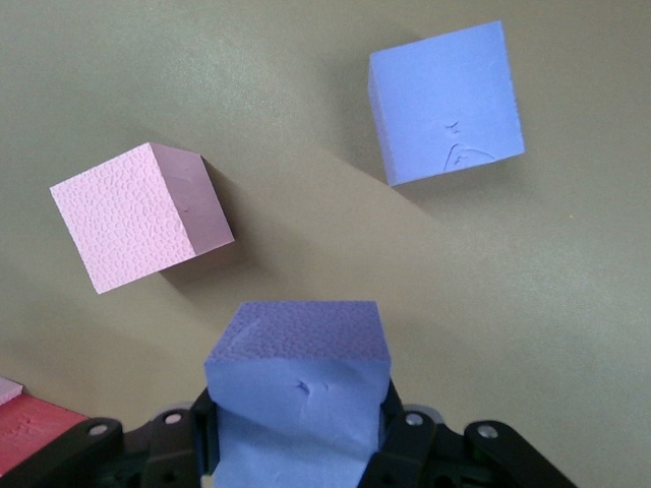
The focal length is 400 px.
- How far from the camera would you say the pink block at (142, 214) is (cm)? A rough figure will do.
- 20 centimetres
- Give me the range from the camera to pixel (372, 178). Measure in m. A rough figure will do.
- 0.25 metres
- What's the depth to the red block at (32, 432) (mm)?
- 259 millimetres
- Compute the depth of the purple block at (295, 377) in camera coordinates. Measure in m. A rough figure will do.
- 0.13 metres
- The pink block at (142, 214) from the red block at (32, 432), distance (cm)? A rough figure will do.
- 18 centimetres
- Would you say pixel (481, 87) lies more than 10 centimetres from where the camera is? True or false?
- true
